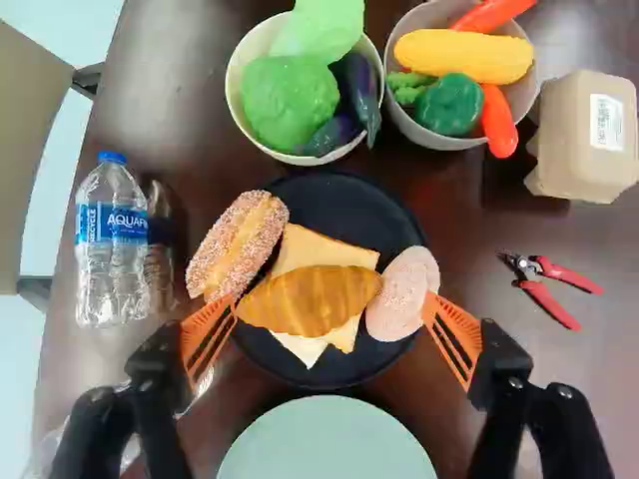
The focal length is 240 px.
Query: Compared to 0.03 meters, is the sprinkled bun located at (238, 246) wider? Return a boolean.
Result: true
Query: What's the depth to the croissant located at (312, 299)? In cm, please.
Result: 21.0 centimeters
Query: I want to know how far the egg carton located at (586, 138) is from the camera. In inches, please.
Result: 9.3 inches
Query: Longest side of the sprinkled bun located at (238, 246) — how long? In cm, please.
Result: 12.7 centimeters
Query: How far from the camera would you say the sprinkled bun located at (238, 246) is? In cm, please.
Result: 23.2 centimeters
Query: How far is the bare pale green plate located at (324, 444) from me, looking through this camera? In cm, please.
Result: 27.4 centimeters
